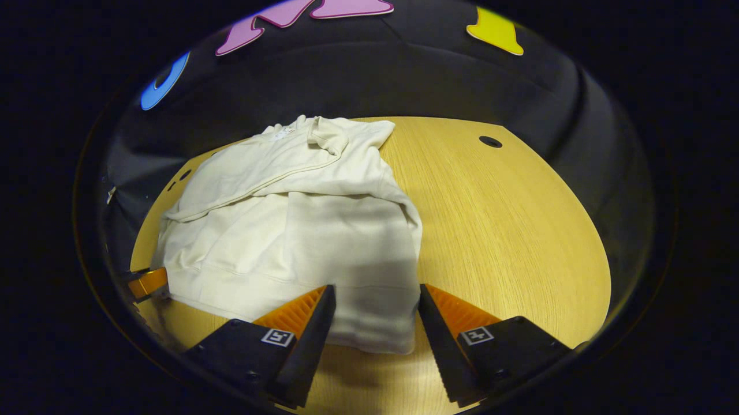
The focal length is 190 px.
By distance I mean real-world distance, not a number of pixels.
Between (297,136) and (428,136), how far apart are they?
26.3 cm

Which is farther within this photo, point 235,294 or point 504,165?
point 504,165

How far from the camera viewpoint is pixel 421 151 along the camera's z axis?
0.292 metres

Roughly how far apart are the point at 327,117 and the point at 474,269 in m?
0.475

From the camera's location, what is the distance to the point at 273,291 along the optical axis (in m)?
0.139

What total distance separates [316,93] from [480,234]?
0.445 metres

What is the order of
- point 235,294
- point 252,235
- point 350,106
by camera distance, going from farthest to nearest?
point 350,106 → point 252,235 → point 235,294

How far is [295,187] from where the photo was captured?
0.216 metres

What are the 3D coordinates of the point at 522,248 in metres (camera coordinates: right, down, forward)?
(0.177, 0.048, 0.159)

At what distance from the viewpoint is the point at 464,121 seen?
0.408 metres

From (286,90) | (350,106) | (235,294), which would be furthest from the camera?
(350,106)

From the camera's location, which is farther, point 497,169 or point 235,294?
point 497,169

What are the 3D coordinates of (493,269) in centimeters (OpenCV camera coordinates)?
(12.4, 6.5, 14.9)

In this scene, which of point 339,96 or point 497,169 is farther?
point 339,96

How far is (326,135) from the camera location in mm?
260

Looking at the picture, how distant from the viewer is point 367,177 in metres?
0.227

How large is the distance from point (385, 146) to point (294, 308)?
0.299 meters

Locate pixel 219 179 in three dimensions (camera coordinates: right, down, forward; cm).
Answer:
(-28.8, -7.1, 26.1)

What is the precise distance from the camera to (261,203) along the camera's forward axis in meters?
0.211

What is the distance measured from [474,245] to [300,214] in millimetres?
191

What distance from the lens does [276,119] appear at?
0.387m

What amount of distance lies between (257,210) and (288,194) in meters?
0.048

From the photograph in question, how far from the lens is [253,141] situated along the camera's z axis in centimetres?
35.0
